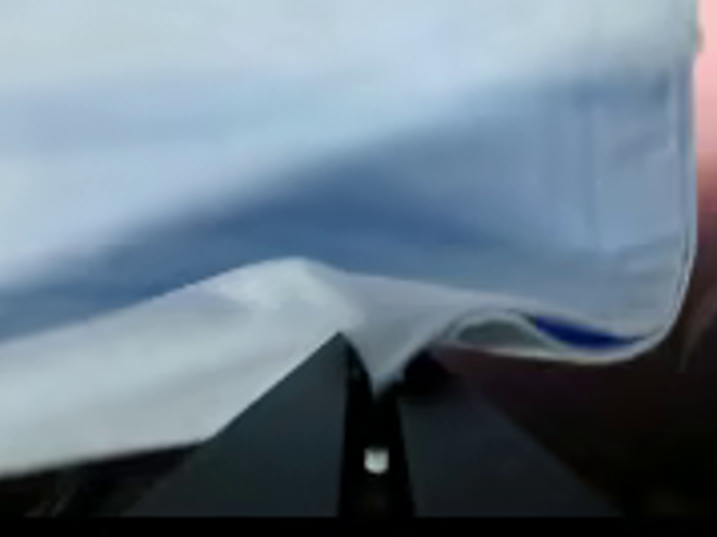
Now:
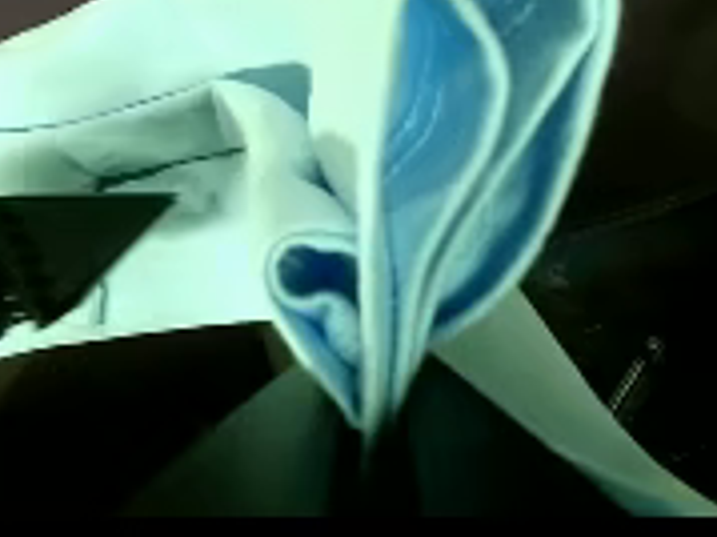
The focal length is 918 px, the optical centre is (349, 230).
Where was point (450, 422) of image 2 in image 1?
on the gripper
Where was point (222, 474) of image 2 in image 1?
on the gripper
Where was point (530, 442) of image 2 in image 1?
on the gripper
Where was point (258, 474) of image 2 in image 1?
on the gripper
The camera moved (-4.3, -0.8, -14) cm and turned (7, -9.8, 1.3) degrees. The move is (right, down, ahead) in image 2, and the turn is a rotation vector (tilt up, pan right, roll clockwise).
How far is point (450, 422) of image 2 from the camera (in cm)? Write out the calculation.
Same point in image 1: it moves with the camera, so can't triangulate
Estimated depth ≈ 15.3 cm
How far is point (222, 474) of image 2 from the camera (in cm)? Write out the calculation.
Same point in image 1: it moves with the camera, so can't triangulate
Estimated depth ≈ 12.9 cm
